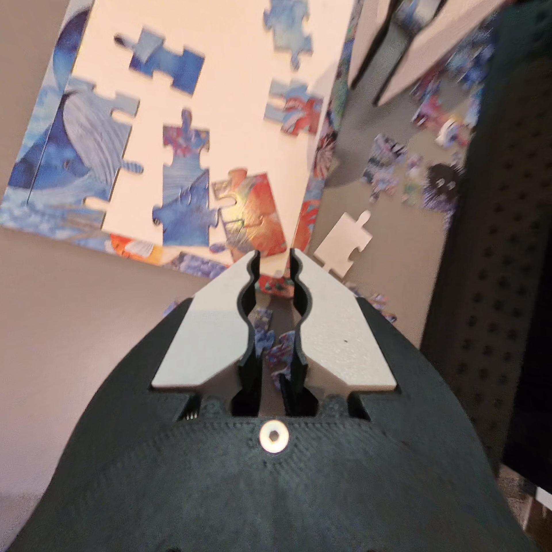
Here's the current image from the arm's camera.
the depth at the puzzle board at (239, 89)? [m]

Its depth is about 0.189 m.

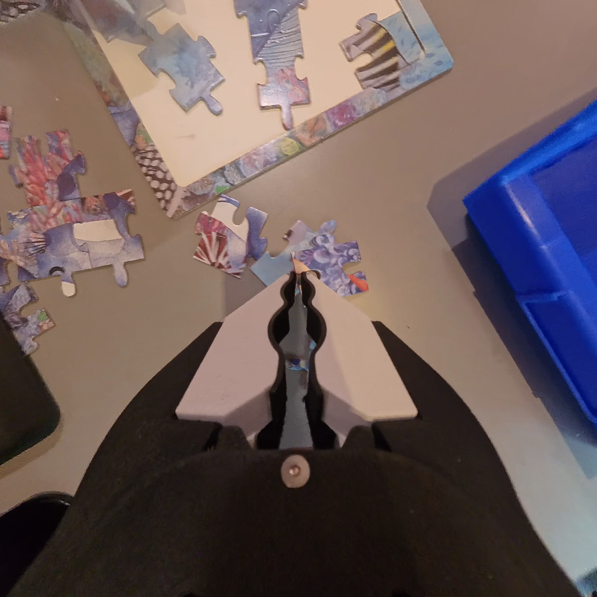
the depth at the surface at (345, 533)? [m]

Its depth is about 0.042 m.

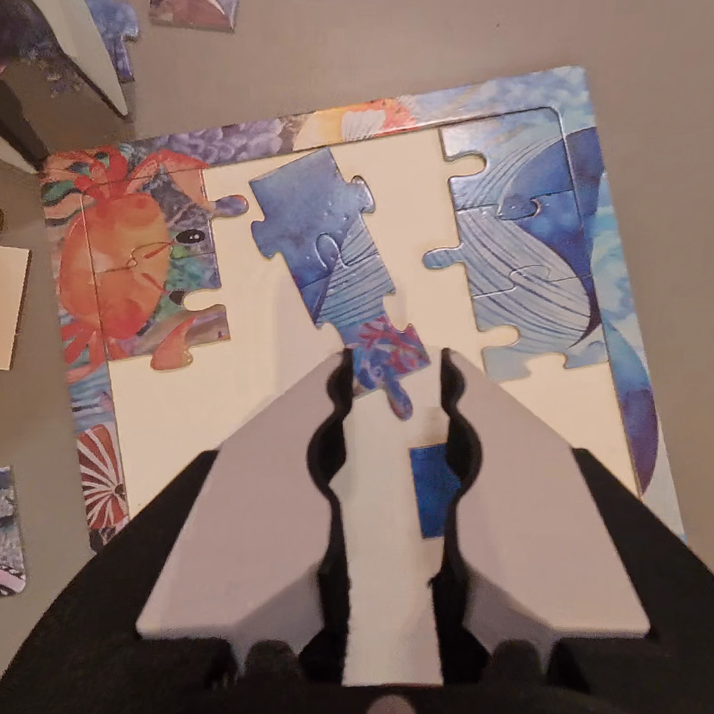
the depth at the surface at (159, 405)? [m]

Its depth is about 0.184 m.

